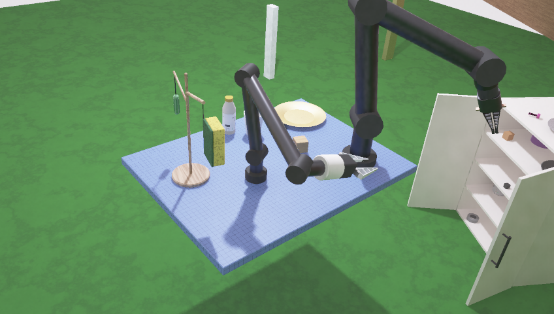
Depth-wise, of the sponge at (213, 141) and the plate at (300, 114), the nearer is the sponge.
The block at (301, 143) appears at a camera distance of 1.7 m.
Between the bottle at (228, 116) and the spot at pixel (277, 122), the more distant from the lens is the bottle at (228, 116).
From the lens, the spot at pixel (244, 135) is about 1.8 m away.
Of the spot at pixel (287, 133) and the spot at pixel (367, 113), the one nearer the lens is the spot at pixel (287, 133).
